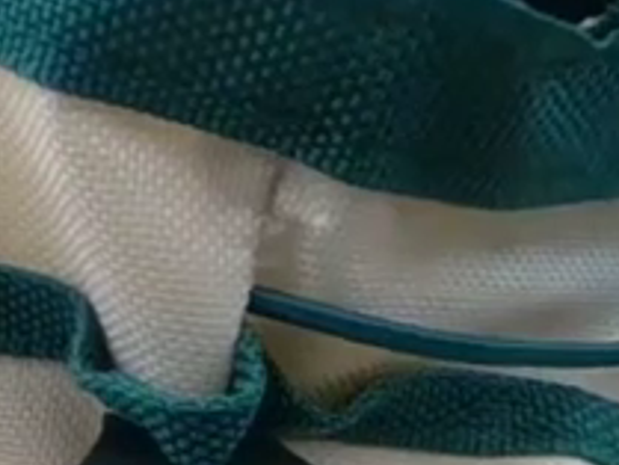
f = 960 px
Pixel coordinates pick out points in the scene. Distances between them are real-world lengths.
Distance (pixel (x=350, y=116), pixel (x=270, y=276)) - 2.2 cm
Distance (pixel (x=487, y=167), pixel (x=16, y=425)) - 6.5 cm
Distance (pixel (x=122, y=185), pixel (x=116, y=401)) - 2.4 cm
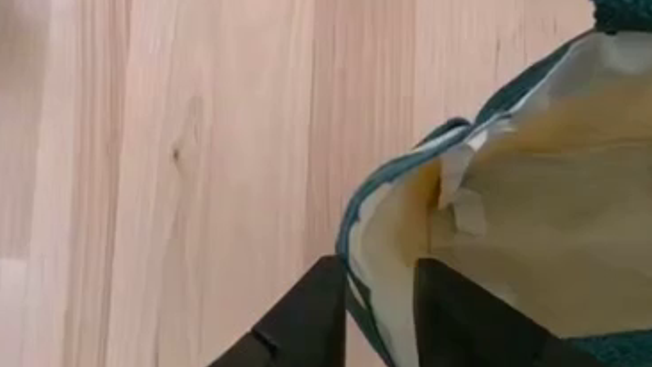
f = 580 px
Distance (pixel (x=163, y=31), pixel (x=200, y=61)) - 2.6 cm
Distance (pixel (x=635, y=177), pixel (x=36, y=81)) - 27.7 cm
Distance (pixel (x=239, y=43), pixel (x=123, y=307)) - 13.6 cm
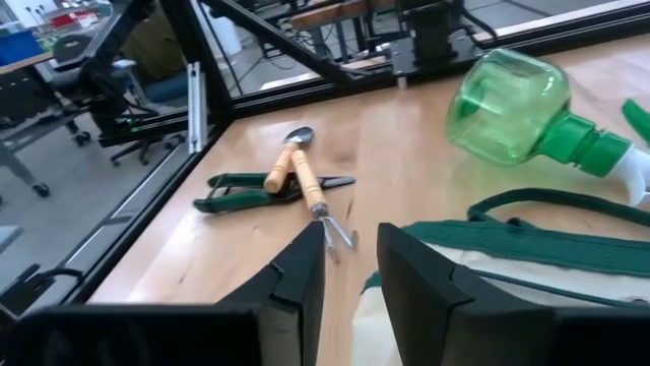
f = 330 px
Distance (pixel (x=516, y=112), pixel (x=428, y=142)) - 11.2 cm
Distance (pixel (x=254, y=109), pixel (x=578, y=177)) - 46.2 cm
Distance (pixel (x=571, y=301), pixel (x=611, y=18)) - 47.3 cm
